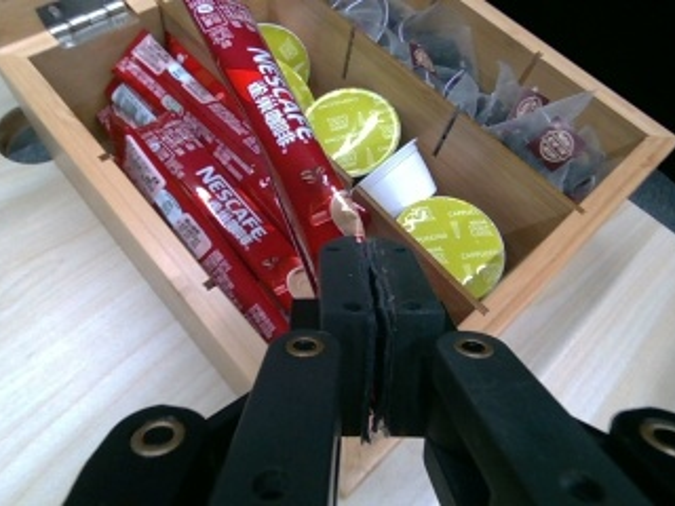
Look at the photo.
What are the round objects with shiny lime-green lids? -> Coffee capsules
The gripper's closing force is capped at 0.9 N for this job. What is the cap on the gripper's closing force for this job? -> The closing force is capped at 0.9 N.
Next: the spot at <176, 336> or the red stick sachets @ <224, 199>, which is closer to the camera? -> red stick sachets @ <224, 199>
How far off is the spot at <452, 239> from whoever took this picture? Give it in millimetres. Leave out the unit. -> 216
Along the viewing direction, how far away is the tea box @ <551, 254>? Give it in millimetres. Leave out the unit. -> 184
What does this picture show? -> A black gripper holds a red Nescafe stick above an open wooden box whose compartments contain more red sticks, green-lidded capsules and mesh bags.
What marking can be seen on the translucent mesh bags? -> They carry round, dark brownish-red labels with pale printing.
